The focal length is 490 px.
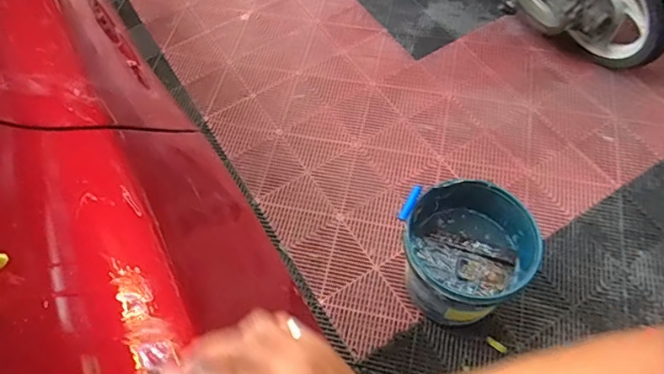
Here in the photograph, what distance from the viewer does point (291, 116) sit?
5.956 ft

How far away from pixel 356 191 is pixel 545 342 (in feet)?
2.358

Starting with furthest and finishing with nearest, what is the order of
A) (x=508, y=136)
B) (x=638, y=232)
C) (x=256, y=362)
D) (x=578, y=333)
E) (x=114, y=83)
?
(x=508, y=136) > (x=638, y=232) > (x=578, y=333) > (x=114, y=83) > (x=256, y=362)

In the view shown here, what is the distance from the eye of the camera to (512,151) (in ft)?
5.553

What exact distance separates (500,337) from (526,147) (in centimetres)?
67.5

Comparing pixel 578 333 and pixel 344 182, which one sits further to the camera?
pixel 344 182

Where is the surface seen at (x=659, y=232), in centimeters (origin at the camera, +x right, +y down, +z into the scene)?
(103.3, 14.2, 154.8)

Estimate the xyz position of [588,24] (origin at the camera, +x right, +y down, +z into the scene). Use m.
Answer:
(0.922, -0.586, 1.763)

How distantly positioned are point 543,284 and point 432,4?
4.316 feet

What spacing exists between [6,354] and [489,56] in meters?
1.910

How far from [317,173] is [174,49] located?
2.873 ft

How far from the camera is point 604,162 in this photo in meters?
1.663

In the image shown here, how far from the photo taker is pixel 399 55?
6.420 ft

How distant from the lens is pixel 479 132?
173.7 cm

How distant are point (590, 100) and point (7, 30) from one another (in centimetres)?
179.7

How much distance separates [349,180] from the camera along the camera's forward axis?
166.2 cm

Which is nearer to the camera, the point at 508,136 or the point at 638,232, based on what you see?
the point at 638,232

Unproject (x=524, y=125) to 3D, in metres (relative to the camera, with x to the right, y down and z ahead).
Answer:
(0.691, -0.222, 1.760)

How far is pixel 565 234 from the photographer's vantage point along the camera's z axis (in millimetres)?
1535

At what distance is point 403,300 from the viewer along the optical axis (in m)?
1.436

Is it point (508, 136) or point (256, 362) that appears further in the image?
point (508, 136)

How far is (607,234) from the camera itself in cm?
154.3

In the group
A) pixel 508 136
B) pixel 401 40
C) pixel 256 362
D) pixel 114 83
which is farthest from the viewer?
pixel 401 40
